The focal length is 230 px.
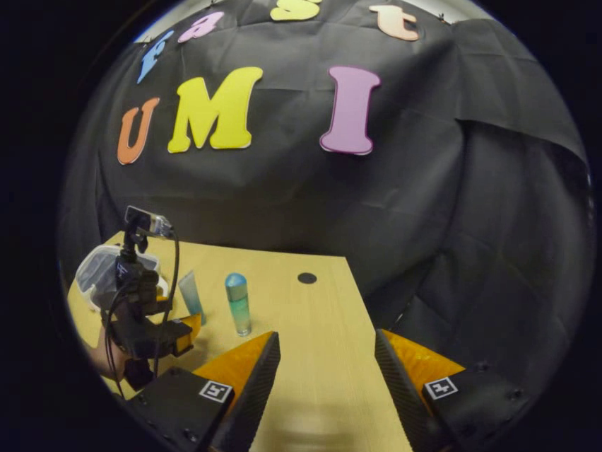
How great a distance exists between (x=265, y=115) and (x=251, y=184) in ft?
0.858

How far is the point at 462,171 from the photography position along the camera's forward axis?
2.317 ft

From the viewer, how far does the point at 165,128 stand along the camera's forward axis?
0.677 meters

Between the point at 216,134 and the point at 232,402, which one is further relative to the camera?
the point at 216,134

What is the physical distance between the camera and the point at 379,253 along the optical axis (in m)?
0.831

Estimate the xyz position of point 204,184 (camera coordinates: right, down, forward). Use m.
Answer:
(-0.331, -0.167, 0.742)

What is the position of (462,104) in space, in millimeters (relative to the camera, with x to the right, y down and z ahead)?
(590, -564, 615)

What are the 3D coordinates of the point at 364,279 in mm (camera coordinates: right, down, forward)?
(253, 238, 872)

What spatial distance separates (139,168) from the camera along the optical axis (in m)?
0.725

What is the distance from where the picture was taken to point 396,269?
853mm

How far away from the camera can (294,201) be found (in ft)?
2.506

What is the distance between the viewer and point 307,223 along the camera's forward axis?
0.789 m

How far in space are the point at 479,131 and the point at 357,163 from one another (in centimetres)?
50.8

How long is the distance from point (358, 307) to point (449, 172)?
639 mm

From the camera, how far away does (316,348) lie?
414 mm

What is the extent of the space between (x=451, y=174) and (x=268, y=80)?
2.431 feet

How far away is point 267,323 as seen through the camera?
1.573 feet

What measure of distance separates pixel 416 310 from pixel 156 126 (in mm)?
1386

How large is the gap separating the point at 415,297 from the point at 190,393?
41.72 inches

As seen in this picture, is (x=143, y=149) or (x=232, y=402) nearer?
(x=232, y=402)

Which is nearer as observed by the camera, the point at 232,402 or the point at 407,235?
the point at 232,402
